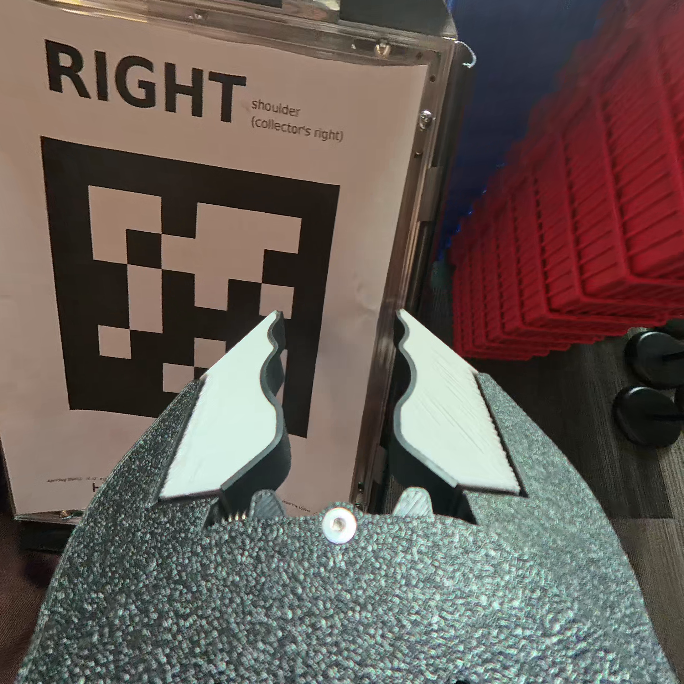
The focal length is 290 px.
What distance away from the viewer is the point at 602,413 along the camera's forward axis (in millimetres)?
1147

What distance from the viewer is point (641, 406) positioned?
1.122 m

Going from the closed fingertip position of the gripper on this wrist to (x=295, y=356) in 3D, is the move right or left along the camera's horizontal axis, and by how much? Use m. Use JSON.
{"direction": "left", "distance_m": 0.027}

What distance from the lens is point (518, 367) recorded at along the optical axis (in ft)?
3.892

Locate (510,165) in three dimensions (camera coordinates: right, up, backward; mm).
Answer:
(474, 496, -808)

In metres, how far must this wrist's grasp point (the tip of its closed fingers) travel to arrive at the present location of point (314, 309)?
0.018

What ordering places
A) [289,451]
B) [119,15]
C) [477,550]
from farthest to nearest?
[119,15]
[289,451]
[477,550]

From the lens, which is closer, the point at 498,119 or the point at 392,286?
the point at 392,286

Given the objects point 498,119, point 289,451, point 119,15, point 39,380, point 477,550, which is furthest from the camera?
point 498,119

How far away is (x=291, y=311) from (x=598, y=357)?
1.515m

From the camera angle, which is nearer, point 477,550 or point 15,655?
point 477,550

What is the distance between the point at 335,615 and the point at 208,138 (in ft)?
0.603

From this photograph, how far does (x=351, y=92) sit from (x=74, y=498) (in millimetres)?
290

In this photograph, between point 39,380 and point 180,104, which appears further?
point 39,380

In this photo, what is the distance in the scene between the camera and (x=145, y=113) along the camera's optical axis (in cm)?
13.8

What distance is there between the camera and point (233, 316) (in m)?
0.165

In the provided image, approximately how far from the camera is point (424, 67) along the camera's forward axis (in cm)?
13.0

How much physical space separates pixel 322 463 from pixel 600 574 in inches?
5.91

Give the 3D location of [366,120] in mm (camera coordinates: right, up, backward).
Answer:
(12, 106, -138)

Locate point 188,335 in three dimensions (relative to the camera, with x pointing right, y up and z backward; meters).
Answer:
(-0.089, 0.004, -0.168)

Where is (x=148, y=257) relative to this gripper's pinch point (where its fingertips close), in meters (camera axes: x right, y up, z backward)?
(-0.105, 0.032, -0.004)

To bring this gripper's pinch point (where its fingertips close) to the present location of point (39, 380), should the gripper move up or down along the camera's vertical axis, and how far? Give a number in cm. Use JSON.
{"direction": "down", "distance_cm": 3.7}

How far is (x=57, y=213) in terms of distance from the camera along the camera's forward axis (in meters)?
0.150

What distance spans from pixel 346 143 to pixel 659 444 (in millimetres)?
1610

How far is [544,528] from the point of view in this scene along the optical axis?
0.055 metres

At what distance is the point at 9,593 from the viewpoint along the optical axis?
7.13 inches

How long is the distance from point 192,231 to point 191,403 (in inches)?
4.37
